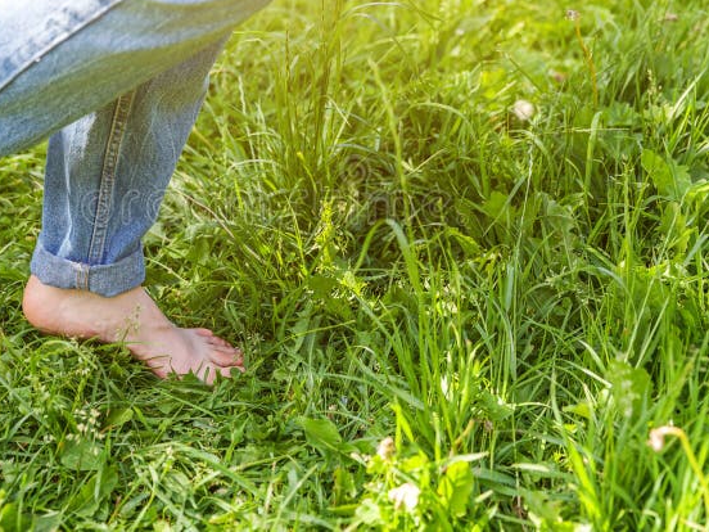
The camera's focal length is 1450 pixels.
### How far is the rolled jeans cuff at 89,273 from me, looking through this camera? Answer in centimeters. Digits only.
155

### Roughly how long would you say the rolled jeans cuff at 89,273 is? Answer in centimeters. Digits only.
12

